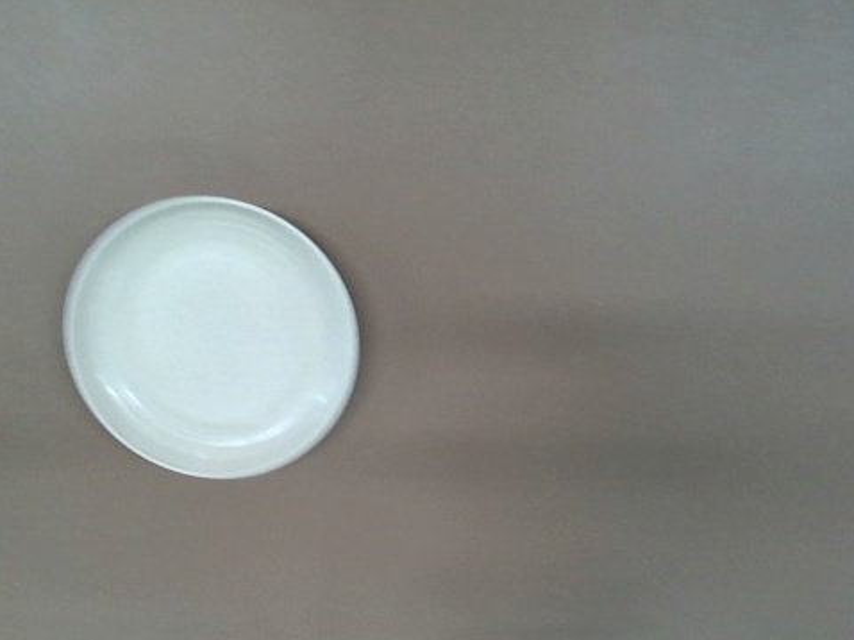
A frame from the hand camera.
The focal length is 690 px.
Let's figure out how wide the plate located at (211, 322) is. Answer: ~7.9 inches.
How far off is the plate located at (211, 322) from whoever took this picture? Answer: ~19.3 inches.
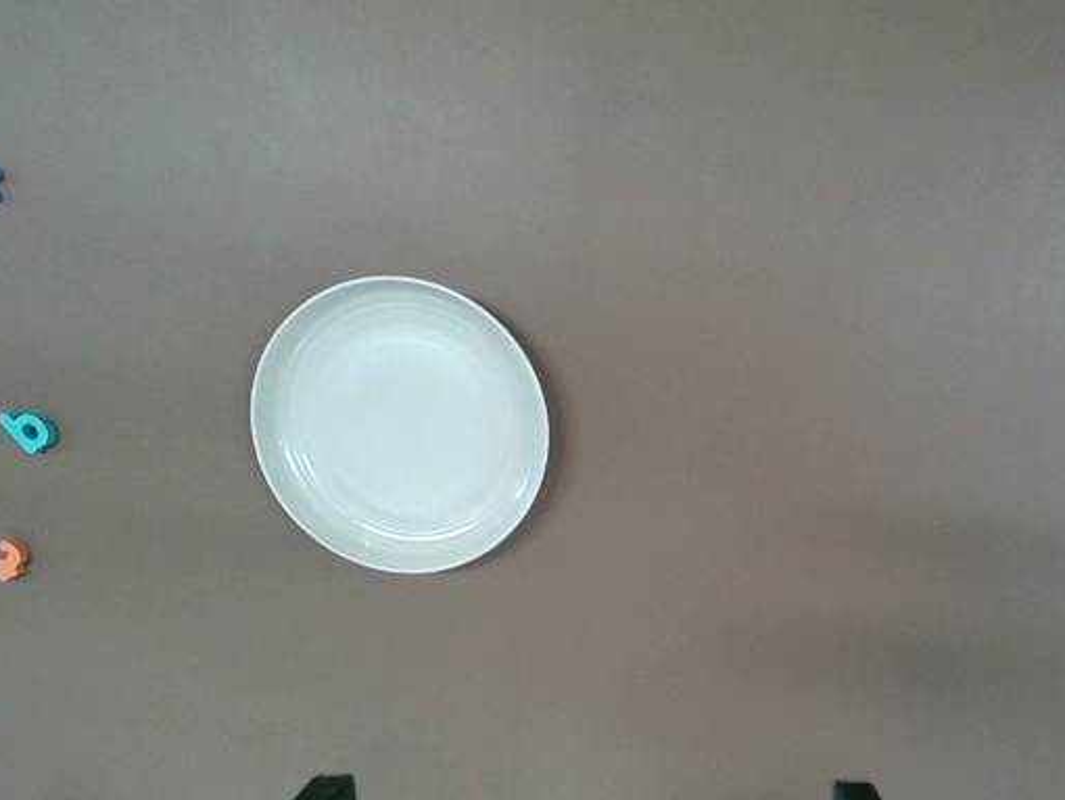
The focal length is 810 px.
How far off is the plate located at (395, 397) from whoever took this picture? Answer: ~21.5 inches.
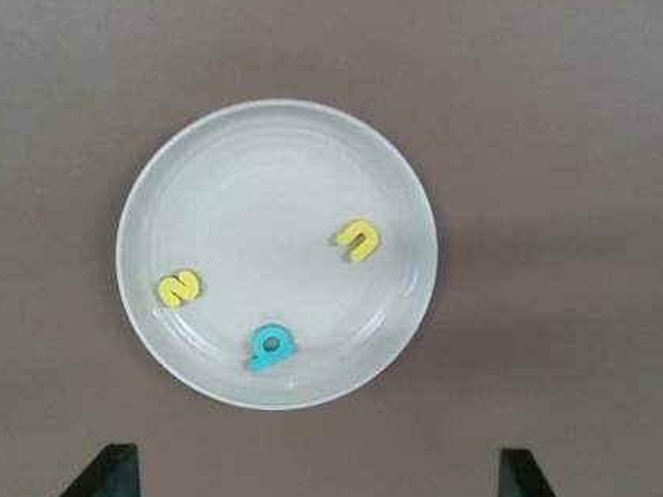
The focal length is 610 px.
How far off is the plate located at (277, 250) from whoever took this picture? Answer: ~15.7 inches.
